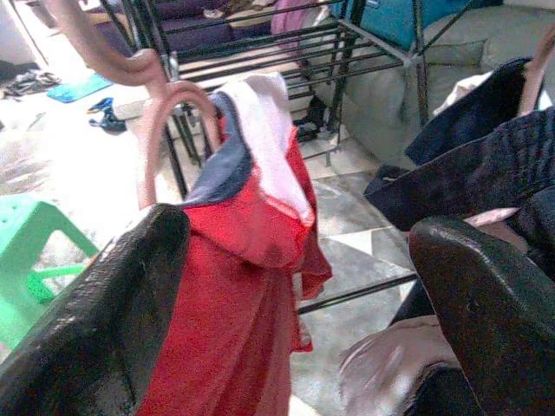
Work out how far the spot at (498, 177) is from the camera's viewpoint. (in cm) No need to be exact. The camera is 20 cm from the spot at (498, 177).
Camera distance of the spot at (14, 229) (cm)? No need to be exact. Roughly 62 cm.
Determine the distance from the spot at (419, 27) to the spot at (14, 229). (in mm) 862 mm or so.
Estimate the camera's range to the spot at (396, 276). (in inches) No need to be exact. I'd estimate 38 in.
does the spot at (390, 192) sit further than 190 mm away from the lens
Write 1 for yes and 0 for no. 1
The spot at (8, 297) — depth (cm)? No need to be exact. It's roughly 58 cm from the lens.
